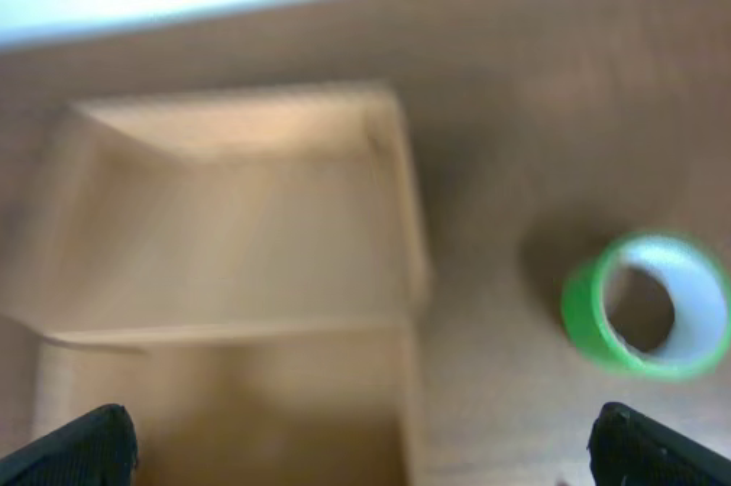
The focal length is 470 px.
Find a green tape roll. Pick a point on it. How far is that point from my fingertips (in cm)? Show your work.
Where the fingertips would meet: at (365, 427), depth: about 9.5 cm
Green tape roll: at (688, 272), depth: about 32.1 cm
Ahead = object depth - fingertip depth = 32.1 - 9.5 = 22.6 cm
Right of the fingertips: about 22.0 cm
Down from the fingertips: about -2.6 cm
Total distance = sqrt(ahead^2 + right^2 + down^2) = sqrt(22.6^2 + 22.0^2 + (-2.6)^2) = 31.6 cm
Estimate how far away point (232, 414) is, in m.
0.34
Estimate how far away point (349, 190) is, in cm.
38.0
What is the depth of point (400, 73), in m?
0.40
